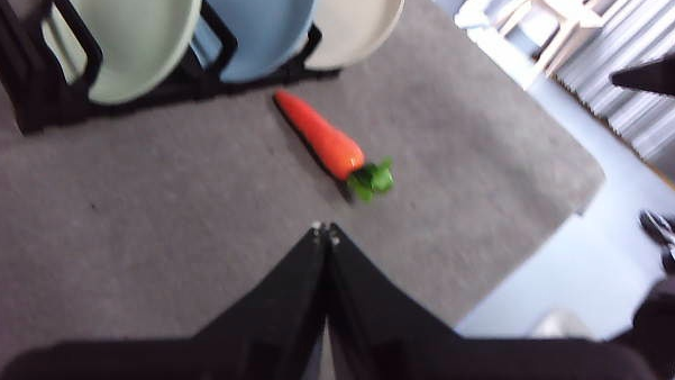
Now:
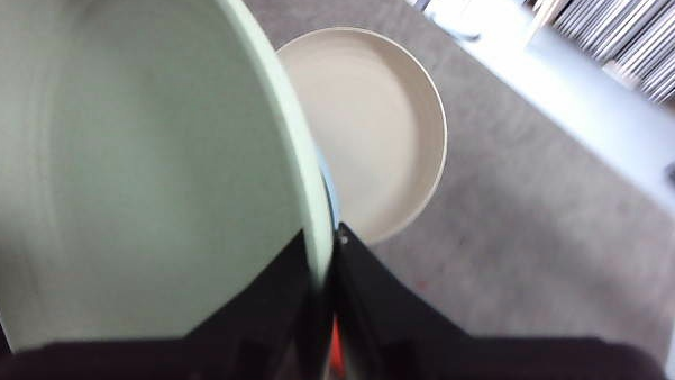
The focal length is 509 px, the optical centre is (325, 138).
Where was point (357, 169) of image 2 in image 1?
[339, 24]
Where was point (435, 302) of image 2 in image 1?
[382, 136]
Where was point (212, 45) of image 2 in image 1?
out of view
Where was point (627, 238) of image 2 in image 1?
[550, 156]
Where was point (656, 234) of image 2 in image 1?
[577, 163]
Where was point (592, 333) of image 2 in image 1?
[502, 192]
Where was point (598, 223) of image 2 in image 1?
[528, 140]
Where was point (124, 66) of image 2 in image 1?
out of view
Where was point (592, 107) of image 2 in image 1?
hidden
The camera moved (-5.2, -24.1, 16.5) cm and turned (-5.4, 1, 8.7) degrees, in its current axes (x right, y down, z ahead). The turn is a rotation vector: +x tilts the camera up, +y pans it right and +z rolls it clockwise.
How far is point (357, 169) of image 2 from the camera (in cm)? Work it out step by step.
Match in image 1: (339, 24)
Lens distortion: small
Without the rotation = (339, 24) rotated by (5.4, -1, -8.7) degrees = (309, -28)
Shift in y = -28 − 169 = -197 px
Pixels from centre = -28 − 138 = -166 px
Depth = (focal length × move down − pixels from centre × move ahead) / shift = (509 × (-24.1) − (-166) × 16.5) / (-197) = (-12266.9 − (-2739)) / (-197) = -9527.9 / (-197) = 48.4 cm
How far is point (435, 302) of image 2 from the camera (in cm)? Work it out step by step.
Match in image 1: (382, 136)
Lens distortion: small
Without the rotation = (382, 136) rotated by (5.4, -1, -8.7) degrees = (369, 80)
Shift in y = 80 − 302 = -222 px
Pixels from centre = 80 − 138 = -58 px
Depth = (focal length × move down − pixels from centre × move ahead) / shift = (509 × (-24.1) − (-58) × 16.5) / (-222) = (-12266.9 − (-957)) / (-222) = -11309.9 / (-222) = 50.9 cm
